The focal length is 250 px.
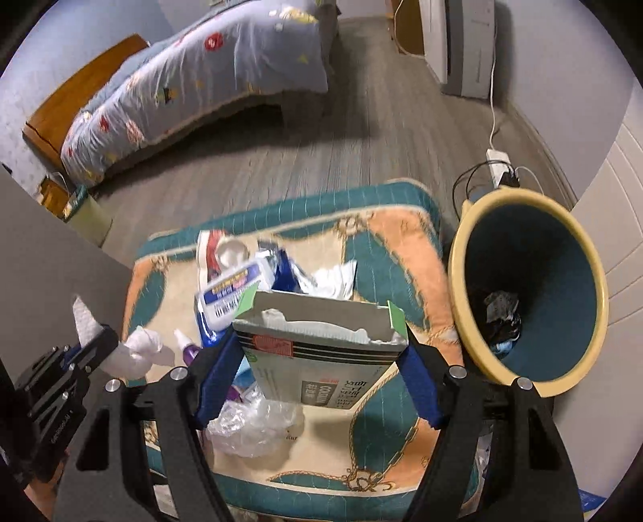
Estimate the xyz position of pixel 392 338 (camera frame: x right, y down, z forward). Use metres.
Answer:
(0.029, 0.029, 0.090)

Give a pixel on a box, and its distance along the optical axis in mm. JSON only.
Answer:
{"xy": [317, 357], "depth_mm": 99}

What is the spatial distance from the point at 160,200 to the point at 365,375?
3.575ft

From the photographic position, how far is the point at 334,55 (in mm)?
1211

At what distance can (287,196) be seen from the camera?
688 mm

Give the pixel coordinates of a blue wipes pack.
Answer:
[237, 292]

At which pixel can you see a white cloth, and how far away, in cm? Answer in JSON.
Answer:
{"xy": [333, 281], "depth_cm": 27.3}

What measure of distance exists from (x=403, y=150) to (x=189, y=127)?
0.873 m

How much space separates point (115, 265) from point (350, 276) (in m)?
0.546

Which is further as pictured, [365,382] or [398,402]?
[398,402]

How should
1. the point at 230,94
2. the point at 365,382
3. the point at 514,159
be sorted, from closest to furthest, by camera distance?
the point at 365,382 → the point at 514,159 → the point at 230,94

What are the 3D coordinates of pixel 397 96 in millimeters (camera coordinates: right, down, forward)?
(332, -698, 824)

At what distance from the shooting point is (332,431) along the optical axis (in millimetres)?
210

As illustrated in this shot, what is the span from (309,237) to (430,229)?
15.4 cm

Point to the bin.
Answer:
(534, 297)

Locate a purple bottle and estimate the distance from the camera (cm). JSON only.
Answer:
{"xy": [185, 347], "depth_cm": 27.1}

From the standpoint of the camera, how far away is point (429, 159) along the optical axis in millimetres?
634

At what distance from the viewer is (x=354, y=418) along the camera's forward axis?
0.210 m

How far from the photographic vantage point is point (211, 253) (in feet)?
1.065

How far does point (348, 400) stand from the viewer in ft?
0.476

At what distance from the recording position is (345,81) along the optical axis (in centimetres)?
97.0

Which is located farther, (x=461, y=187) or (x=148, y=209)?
(x=148, y=209)
